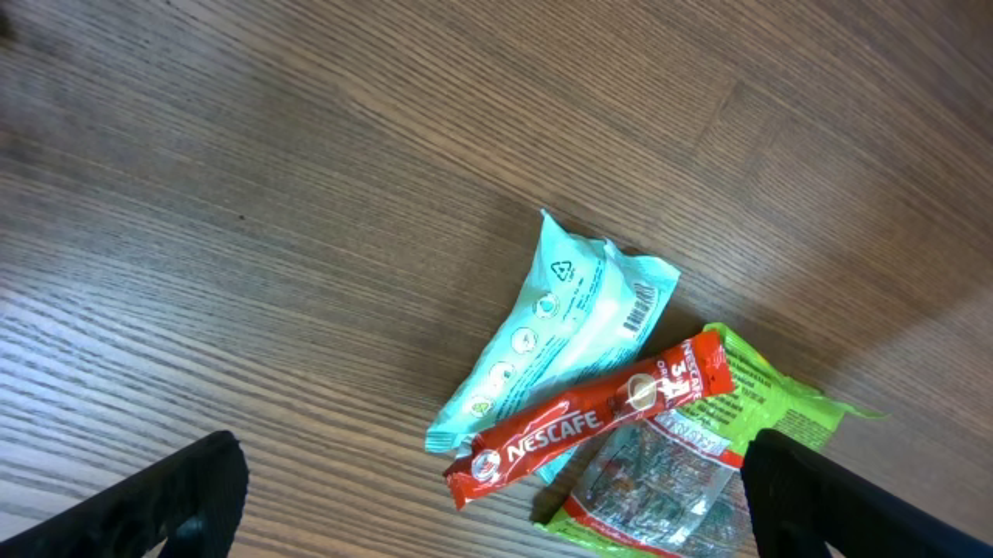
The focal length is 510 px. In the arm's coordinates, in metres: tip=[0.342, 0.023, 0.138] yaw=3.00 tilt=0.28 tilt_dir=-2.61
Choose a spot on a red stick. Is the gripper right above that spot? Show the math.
Red stick: at (590, 417)
Spot straight below the gripper: (424, 263)
Gap right in the picture ≈ 0.072 m
Gap up in the picture ≈ -0.068 m
Picture right, in the arm's axes = (cos(yaw), sin(yaw)) = (cos(3.00), sin(3.00)) = (-0.990, 0.141)
Picture up, in the arm's axes = (-sin(yaw), cos(yaw)) = (-0.141, -0.990)
Move = gap right × picture right + gap up × picture up = 0.072 × (-0.990, 0.141) + (-0.068) × (-0.141, -0.990) = (-0.062, 0.077) m
Target = tip + move = (0.342, 0.023) + (-0.062, 0.077) = (0.280, 0.100) m
Distance to move = √((-0.062)² + 0.077²) = 0.099 m
Lined up (within 0.02 m)? 0.099 ≥ 0.02, so no
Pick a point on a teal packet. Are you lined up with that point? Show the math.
Teal packet: at (560, 335)
Spot straight below the gripper: (424, 263)
Gap right in the picture ≈ 0.058 m
Gap up in the picture ≈ -0.028 m
Picture right, in the arm's axes = (cos(yaw), sin(yaw)) = (cos(3.00), sin(3.00)) = (-0.990, 0.141)
Picture up, in the arm's axes = (-sin(yaw), cos(yaw)) = (-0.141, -0.990)
Move = gap right × picture right + gap up × picture up = 0.058 × (-0.990, 0.141) + (-0.028) × (-0.141, -0.990) = (-0.053, 0.036) m
Target = tip + move = (0.342, 0.023) + (-0.053, 0.036) = (0.289, 0.059) m
Distance to move = √((-0.053)² + 0.036²) = 0.064 m
Lined up (within 0.02 m)? 0.064 ≥ 0.02, so no
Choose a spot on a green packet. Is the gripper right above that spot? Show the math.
Green packet: at (700, 464)
Spot straight below the gripper: (424, 263)
Gap right in the picture ≈ 0.150 m
Gap up in the picture ≈ -0.118 m
Picture right, in the arm's axes = (cos(yaw), sin(yaw)) = (cos(3.00), sin(3.00)) = (-0.990, 0.141)
Picture up, in the arm's axes = (-sin(yaw), cos(yaw)) = (-0.141, -0.990)
Move = gap right × picture right + gap up × picture up = 0.150 × (-0.990, 0.141) + (-0.118) × (-0.141, -0.990) = (-0.132, 0.138) m
Target = tip + move = (0.342, 0.023) + (-0.132, 0.138) = (0.210, 0.161) m
Distance to move = √((-0.132)² + 0.138²) = 0.191 m
Lined up (within 0.02 m)? 0.191 ≥ 0.02, so no
